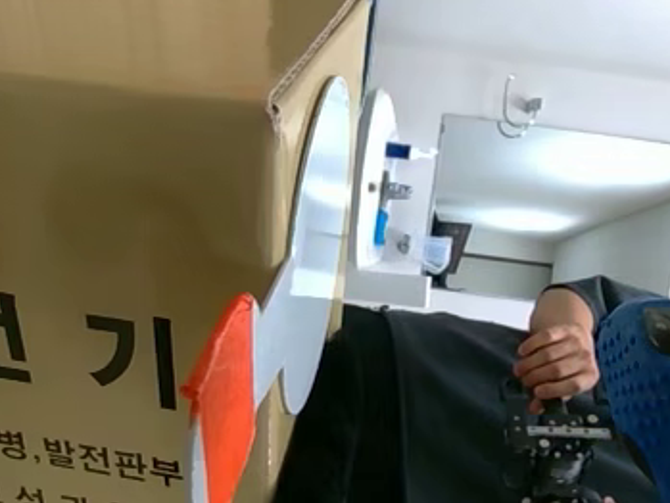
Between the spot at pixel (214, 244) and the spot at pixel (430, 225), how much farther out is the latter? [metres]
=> 2.856
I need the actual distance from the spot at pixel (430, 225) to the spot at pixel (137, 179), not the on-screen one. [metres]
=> 2.890
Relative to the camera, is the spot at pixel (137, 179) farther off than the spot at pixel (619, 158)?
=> no
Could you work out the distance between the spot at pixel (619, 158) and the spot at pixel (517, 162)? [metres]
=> 0.378
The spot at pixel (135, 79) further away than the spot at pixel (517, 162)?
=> no
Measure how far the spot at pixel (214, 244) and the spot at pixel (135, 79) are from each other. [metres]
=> 0.027
